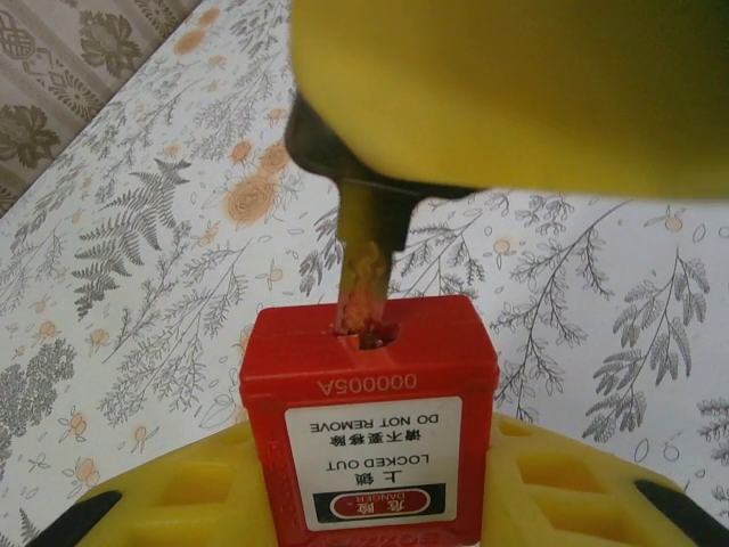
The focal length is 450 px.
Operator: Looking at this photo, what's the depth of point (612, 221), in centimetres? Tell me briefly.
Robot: Point (612, 221) is at a depth of 24.7 centimetres.
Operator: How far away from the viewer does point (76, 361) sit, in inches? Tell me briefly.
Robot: The camera is separated from point (76, 361) by 12.8 inches.
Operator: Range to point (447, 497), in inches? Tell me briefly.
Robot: The depth of point (447, 497) is 2.9 inches.
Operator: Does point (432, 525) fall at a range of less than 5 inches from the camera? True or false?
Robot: True.
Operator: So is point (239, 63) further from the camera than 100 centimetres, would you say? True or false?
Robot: False.
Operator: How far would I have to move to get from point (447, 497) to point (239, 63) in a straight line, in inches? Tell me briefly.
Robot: As the crow flies, point (447, 497) to point (239, 63) is 18.2 inches.
